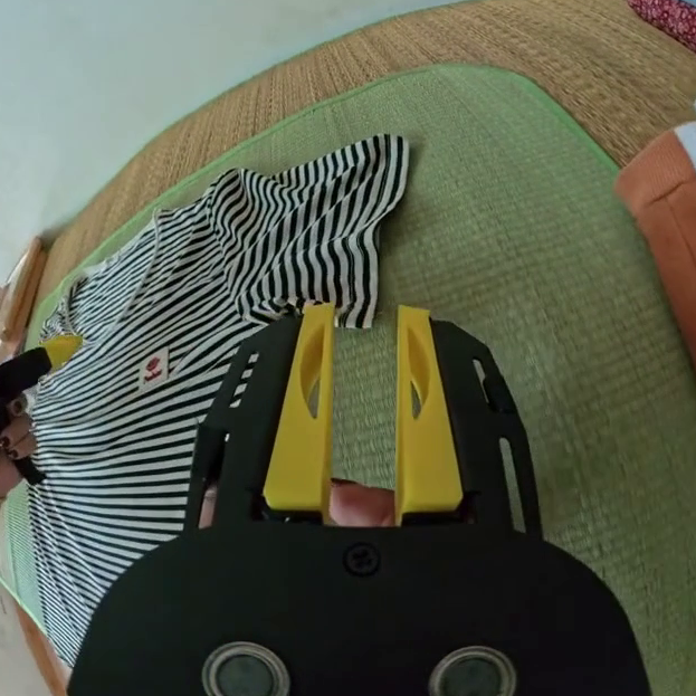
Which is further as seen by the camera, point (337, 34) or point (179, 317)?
point (337, 34)

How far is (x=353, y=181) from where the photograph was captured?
26.7 centimetres

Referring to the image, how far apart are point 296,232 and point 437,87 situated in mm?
255

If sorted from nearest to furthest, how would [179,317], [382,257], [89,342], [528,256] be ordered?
[528,256] < [382,257] < [179,317] < [89,342]

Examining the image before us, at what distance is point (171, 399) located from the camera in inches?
11.23

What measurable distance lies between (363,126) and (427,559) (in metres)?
0.390

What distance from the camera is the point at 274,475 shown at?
0.220ft

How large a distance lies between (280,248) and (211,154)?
1.010 feet

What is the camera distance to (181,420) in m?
0.270

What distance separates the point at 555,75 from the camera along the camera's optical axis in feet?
0.739

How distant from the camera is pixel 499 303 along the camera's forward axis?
192 millimetres

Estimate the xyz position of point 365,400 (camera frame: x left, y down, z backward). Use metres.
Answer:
(-0.012, 0.036, -0.211)

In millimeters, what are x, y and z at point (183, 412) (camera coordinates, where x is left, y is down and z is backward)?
(154, 63, -271)

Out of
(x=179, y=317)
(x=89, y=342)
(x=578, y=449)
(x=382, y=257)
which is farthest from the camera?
(x=89, y=342)

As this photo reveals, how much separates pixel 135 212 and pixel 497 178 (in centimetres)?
60.1

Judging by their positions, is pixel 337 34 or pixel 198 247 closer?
pixel 198 247

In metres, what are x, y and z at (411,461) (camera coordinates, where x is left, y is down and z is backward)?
(-0.014, 0.026, -0.069)

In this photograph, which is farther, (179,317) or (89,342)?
(89,342)

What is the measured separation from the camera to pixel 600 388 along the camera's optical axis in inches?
5.94

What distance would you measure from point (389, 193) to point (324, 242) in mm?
73

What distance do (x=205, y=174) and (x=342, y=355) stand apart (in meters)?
0.388

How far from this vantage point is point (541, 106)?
0.221 m

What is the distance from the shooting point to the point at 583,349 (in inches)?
6.35
